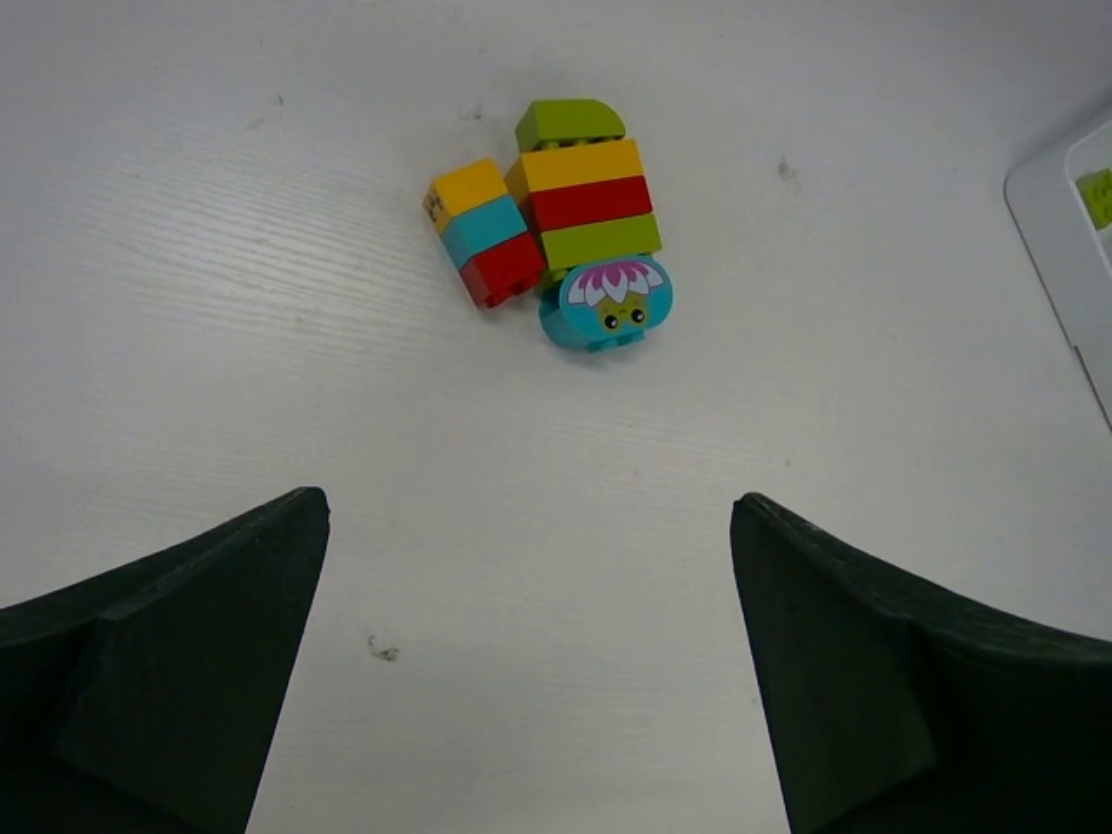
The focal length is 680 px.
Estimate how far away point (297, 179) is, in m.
0.32
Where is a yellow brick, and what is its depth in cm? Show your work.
Pixel: (464, 190)
Edges: (426, 213), (498, 170)
Size in the image = √((498 − 426)² + (213 − 170)²) = 84 px
True size ≈ 4.0 cm
Depth = focal length × true size / size in the image = 680 × 4.0 / 84 = 32.4 cm
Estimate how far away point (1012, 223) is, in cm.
47.2
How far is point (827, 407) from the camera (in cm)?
41.4
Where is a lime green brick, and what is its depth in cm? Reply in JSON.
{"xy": [631, 235], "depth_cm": 33.9}
